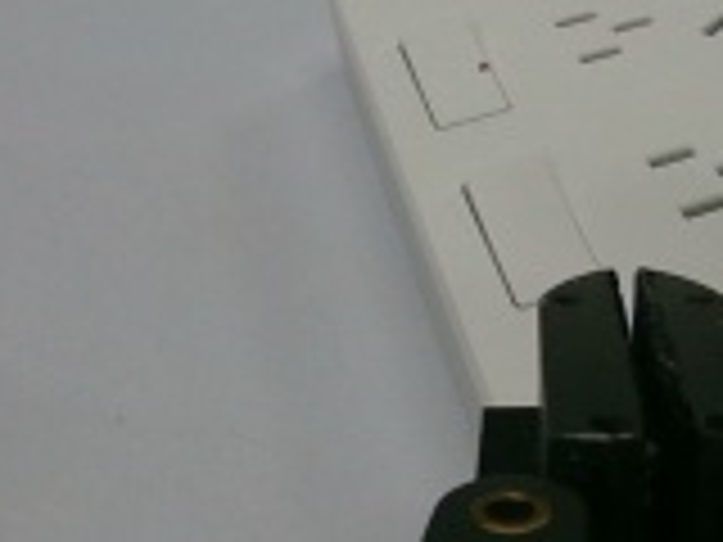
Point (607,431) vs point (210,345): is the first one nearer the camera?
yes
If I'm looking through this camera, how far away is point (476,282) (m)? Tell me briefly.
From the viewpoint of this photo, point (476,282) is 0.144 meters away.
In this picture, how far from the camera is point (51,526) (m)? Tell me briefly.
Measured from the camera, point (51,526) is 0.162 meters away.
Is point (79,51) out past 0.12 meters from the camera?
yes
